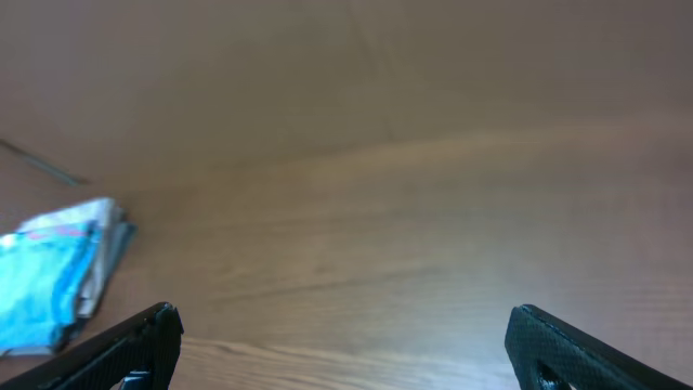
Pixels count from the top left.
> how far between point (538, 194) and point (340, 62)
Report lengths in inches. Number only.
13.8
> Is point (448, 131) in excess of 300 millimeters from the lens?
Yes
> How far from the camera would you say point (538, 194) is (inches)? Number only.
19.9
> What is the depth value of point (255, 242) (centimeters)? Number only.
62.5
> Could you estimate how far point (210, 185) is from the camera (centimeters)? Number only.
76.5
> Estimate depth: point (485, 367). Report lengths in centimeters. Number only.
39.7
